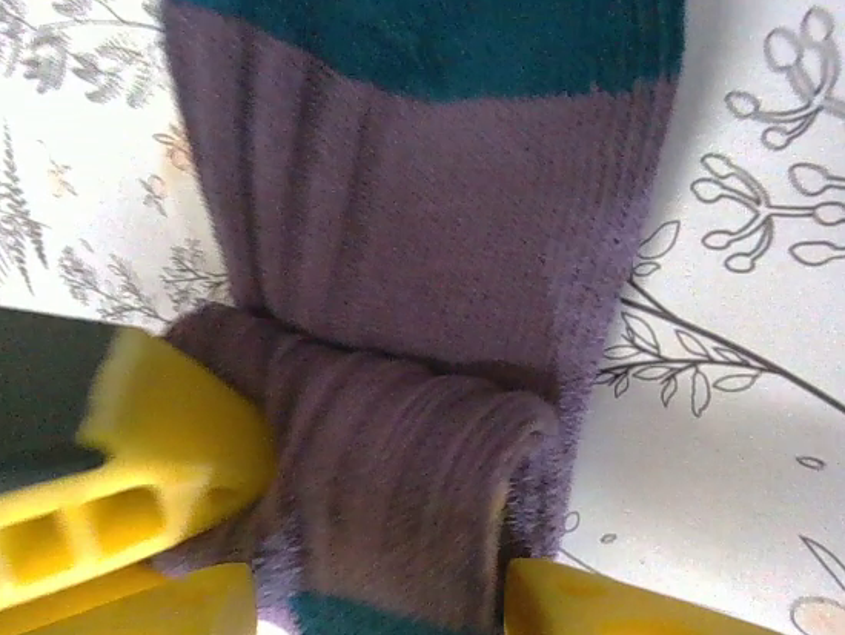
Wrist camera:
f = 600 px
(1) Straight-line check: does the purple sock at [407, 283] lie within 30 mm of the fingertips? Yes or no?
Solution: No
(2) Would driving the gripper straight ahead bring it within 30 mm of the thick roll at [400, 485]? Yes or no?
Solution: Yes
